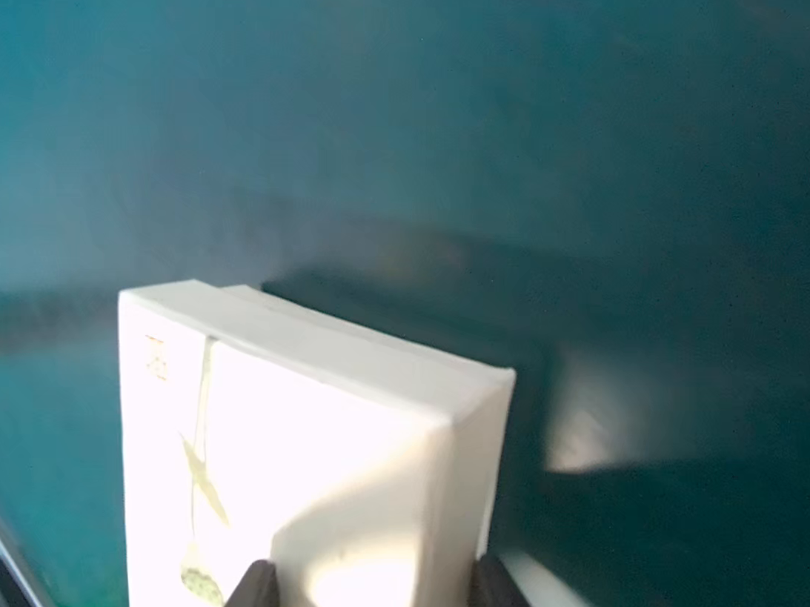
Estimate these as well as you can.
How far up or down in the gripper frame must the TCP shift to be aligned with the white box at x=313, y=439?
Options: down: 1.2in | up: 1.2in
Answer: up: 1.2in
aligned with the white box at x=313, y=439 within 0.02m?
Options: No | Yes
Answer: No
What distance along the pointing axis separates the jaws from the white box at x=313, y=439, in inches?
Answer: 0.3in
